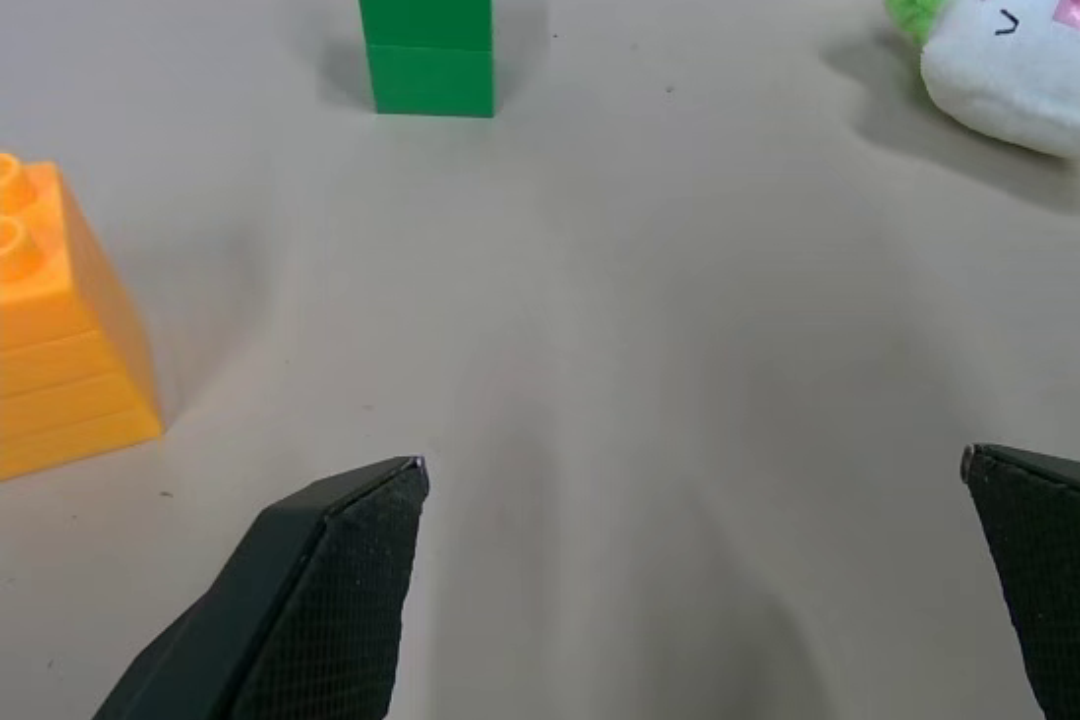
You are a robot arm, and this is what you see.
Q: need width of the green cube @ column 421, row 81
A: 0.7in
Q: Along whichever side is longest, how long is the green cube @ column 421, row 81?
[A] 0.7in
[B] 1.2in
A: [B]
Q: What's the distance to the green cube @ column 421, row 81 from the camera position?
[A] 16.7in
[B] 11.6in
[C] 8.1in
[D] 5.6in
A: [C]
